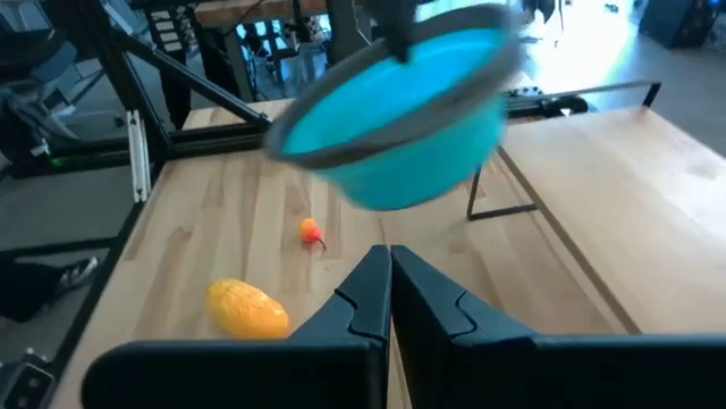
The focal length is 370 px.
| TCP approach offset of the blue bowl at (391,128) | 10.6 cm. |
